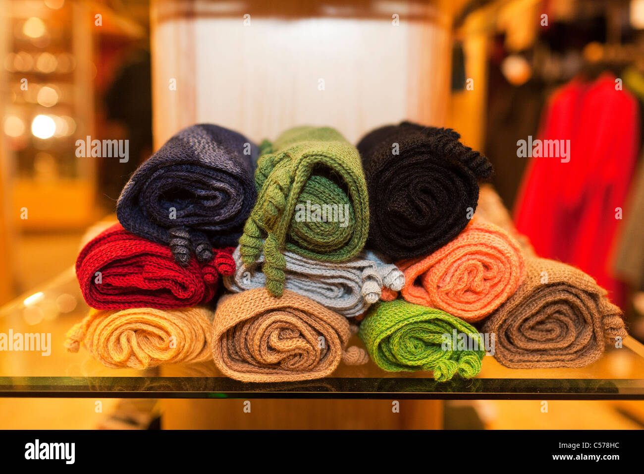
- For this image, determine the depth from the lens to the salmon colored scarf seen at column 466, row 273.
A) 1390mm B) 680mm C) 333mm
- B
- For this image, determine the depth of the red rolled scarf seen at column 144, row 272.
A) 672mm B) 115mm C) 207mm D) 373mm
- A
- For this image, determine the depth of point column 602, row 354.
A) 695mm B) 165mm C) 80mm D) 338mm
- A
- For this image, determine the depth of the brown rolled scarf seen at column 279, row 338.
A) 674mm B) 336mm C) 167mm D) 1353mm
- A
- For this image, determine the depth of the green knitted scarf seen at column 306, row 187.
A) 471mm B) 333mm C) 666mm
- C
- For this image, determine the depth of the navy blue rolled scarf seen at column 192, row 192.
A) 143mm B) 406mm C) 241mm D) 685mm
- D
